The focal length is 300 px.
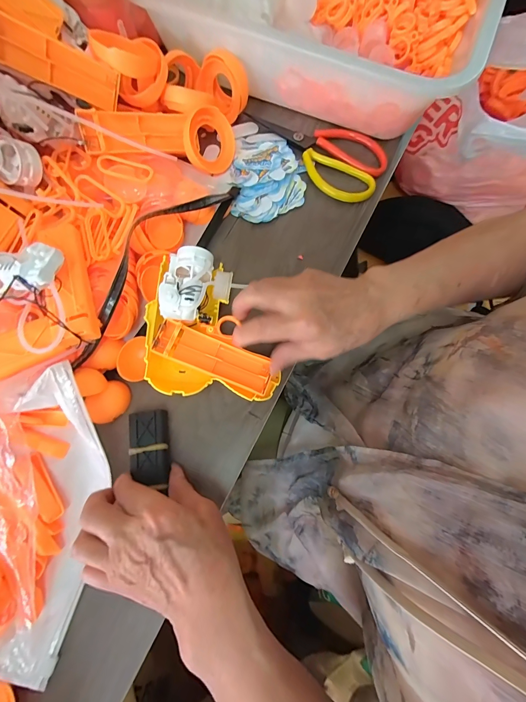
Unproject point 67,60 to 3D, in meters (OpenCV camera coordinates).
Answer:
(-0.172, -0.256, 0.262)

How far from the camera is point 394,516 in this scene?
19.2cm

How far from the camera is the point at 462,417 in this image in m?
0.185

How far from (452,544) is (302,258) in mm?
270

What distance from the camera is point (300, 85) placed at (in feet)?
1.071

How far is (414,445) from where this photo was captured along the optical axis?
8.06 inches

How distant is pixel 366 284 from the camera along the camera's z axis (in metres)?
0.250

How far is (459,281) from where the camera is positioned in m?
0.258

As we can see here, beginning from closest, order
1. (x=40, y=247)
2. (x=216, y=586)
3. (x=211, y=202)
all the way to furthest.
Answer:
(x=216, y=586)
(x=40, y=247)
(x=211, y=202)

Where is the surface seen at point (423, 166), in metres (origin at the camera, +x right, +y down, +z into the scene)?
(0.290, -0.332, 0.537)

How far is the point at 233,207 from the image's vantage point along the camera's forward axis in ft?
1.107

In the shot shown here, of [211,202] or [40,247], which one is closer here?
[40,247]

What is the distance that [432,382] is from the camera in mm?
218

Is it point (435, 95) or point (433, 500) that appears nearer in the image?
point (433, 500)

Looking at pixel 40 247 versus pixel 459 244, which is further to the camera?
pixel 459 244

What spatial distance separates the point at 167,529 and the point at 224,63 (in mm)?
443

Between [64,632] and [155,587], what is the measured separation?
13.1 centimetres

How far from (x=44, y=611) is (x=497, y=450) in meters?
0.358

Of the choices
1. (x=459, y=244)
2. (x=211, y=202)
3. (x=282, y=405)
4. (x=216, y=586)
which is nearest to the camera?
(x=216, y=586)

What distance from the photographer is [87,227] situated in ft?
0.933

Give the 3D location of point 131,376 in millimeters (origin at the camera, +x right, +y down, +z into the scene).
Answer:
(-124, 24, 280)

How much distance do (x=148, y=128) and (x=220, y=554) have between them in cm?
39.1

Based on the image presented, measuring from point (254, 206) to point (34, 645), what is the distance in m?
0.445
